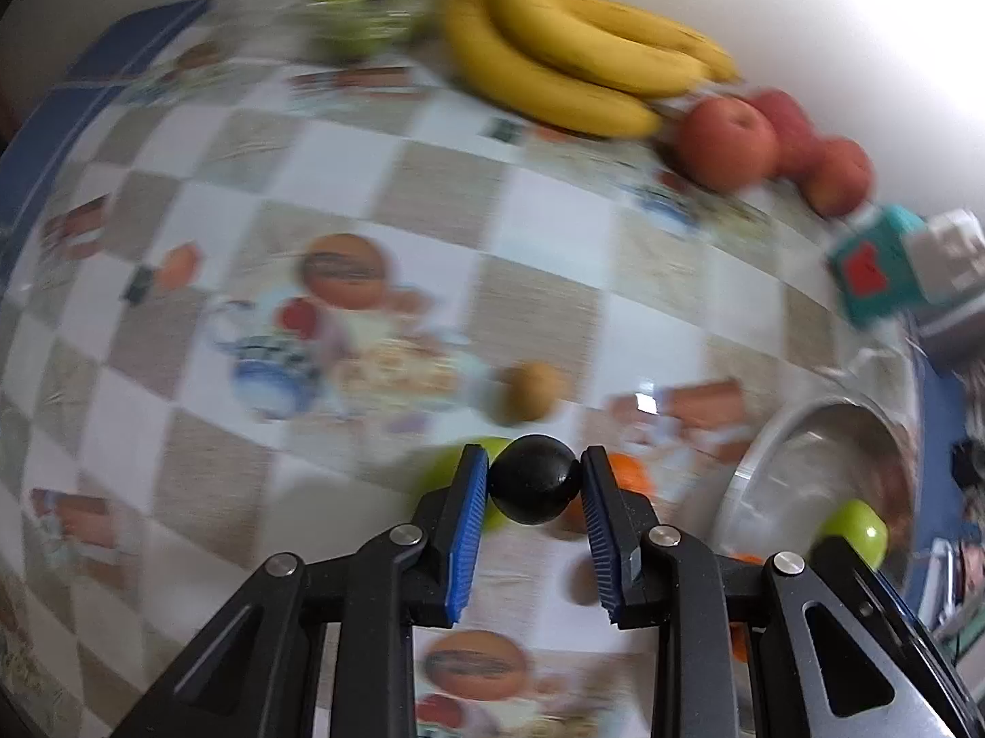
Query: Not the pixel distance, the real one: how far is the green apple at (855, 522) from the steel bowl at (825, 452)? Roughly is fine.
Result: ~13 centimeters.
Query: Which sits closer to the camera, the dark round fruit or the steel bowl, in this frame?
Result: The dark round fruit.
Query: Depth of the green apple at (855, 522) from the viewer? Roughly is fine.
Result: ~12 centimeters.
